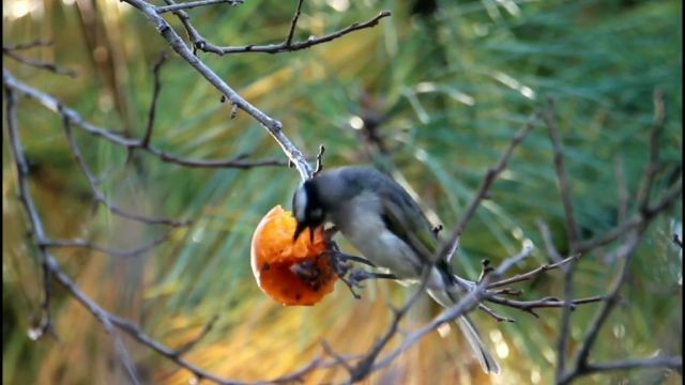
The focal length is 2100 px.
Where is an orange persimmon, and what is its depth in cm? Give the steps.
Position in the image: (290, 261)
Opposite edges: (263, 217), (317, 302)
Size in the image = √((317 − 263)² + (302 − 217)²) = 101 px
Actual size ≈ 6.0 cm
Distance = focal length × actual size ÷ size in the image = 2100 × 6.0 ÷ 101 = 124.8 cm
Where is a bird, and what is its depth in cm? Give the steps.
Position in the image: (384, 234)
Opposite edges: (318, 172), (498, 365)
Size in the image = √((498 − 318)² + (365 − 172)²) = 264 px
Actual size ≈ 16.4 cm
Distance = focal length × actual size ÷ size in the image = 2100 × 16.4 ÷ 264 = 130.5 cm
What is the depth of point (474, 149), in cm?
169.4
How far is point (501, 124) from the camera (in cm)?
170.6
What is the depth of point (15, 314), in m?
1.801
